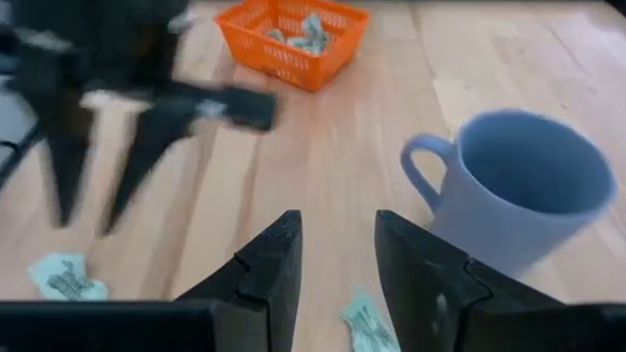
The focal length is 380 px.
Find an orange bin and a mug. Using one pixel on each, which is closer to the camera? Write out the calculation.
Orange bin: pixel (277, 7), depth: about 49.0 cm
Mug: pixel (528, 188), depth: about 26.2 cm
Depths: 26.2 < 49.0
Answer: mug
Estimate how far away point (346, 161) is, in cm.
35.2
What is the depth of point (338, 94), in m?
0.42
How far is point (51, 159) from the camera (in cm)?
19.5
